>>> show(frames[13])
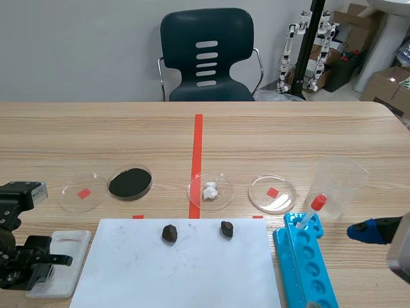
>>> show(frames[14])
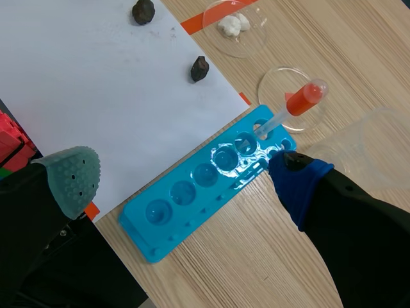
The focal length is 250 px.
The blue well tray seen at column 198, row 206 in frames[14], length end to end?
156 millimeters.
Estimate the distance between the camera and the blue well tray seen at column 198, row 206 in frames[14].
189 millimeters.
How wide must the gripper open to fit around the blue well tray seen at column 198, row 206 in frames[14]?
48 millimeters.
